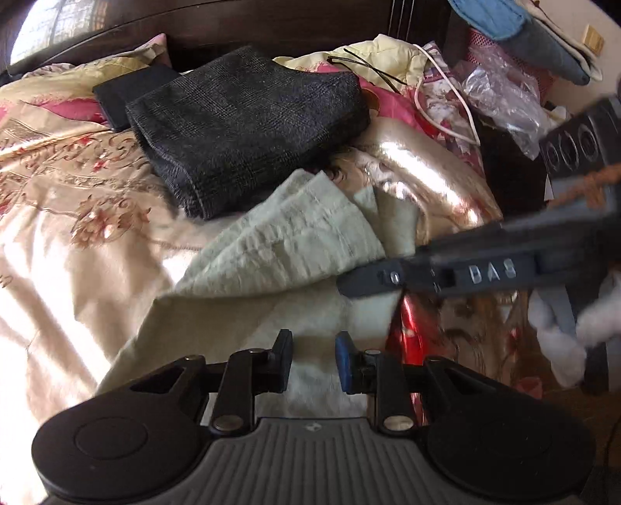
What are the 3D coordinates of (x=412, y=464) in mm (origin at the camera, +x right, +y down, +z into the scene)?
(20, 39, 47)

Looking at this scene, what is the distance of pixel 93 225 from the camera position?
8.47 inches

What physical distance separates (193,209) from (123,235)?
74 mm

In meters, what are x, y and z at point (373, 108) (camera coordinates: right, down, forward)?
(0.070, -0.186, 0.293)

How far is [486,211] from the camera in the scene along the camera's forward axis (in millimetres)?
224

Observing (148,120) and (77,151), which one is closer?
(148,120)

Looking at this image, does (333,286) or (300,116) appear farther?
(300,116)

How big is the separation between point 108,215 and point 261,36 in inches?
20.40

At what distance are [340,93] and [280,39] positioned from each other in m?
0.391

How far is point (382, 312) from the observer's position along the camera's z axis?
6.31 inches

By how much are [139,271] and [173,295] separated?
80 millimetres

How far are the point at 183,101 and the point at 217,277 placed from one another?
0.243m

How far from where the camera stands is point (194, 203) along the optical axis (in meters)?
0.203

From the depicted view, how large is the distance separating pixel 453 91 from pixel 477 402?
480 millimetres

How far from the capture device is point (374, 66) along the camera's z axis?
386 mm

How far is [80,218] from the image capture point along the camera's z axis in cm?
22.1

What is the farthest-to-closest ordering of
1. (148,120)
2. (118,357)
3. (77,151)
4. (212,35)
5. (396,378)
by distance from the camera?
(212,35) > (77,151) > (148,120) > (118,357) > (396,378)

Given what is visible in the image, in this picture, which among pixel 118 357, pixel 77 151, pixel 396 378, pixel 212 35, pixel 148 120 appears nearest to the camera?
pixel 396 378

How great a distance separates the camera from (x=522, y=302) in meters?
0.196

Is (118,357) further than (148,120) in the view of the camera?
No

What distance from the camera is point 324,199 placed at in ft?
0.587

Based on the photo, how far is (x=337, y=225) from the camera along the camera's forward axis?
0.558ft

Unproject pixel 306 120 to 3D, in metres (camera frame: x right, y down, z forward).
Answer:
(-0.006, -0.142, 0.249)
